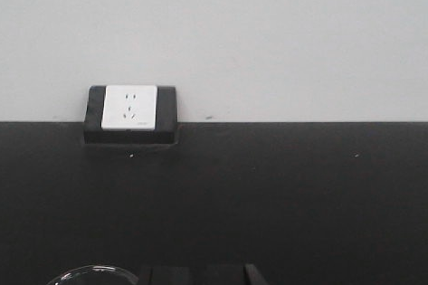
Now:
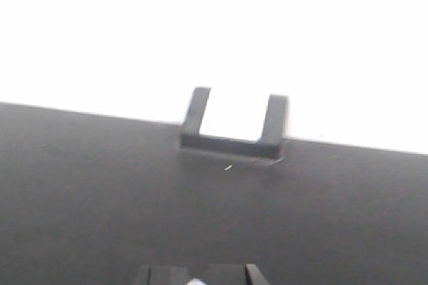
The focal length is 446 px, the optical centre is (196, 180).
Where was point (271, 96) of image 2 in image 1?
[160, 87]
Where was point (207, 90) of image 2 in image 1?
[103, 87]
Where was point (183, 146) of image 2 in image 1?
[87, 141]
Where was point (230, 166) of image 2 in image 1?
[132, 155]
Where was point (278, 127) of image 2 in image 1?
[170, 114]
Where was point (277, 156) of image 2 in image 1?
[173, 141]
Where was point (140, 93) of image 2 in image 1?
[39, 97]
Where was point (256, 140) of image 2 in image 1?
[153, 128]
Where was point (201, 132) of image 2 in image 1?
[103, 127]
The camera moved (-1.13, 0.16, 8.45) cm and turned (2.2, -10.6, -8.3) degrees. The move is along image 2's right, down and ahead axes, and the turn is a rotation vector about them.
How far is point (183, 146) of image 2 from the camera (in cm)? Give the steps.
Match in image 1: (87, 141)
Lens distortion: small
Without the rotation = (87, 141) rotated by (-2.2, 10.6, 8.3) degrees = (177, 150)
Parallax in x = 177 - 183 = -6 px, too small to triangulate
Depth by eye ~ 66.8 cm
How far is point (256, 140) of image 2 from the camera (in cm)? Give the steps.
Match in image 1: (153, 128)
Lens distortion: small
Without the rotation = (153, 128) rotated by (-2.2, 10.6, 8.3) degrees = (242, 146)
Parallax in x = 242 - 256 = -14 px
Pixels from centre = 242 - 196 = 46 px
Depth = (focal length * move right - pixels from centre * move ahead) / parallax = (446 * (-1.13) - 46 * 8.45) / (-14) = (-503.98 - 388.7) / (-14) = -892.68 / (-14) = 63.8 cm
